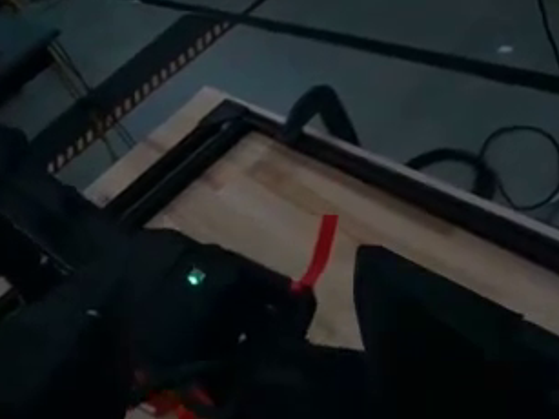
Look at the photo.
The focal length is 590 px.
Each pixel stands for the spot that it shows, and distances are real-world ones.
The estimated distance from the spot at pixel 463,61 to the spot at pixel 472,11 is 0.31 m.
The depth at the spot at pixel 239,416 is 0.29 m.
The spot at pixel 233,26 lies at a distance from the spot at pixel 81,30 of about 1.61 m.
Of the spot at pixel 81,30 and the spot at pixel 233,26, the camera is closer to the spot at pixel 233,26.
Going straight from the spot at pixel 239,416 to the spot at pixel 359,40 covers 2.38 m.
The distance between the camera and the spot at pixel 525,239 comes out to 0.56 m.
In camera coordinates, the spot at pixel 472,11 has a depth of 2.35 m.
